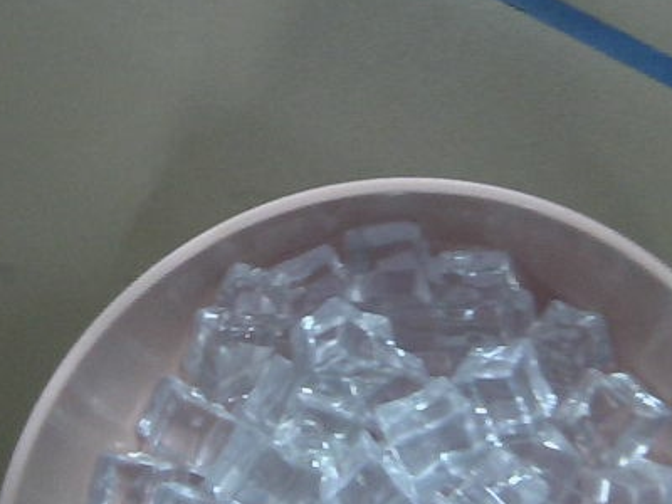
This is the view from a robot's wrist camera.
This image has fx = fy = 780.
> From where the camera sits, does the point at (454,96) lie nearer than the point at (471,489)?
No
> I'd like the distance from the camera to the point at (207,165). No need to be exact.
It's 279 millimetres away.
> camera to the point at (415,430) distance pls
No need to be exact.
I'd estimate 234 millimetres.
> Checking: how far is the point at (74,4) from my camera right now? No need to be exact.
I'd estimate 271 millimetres.
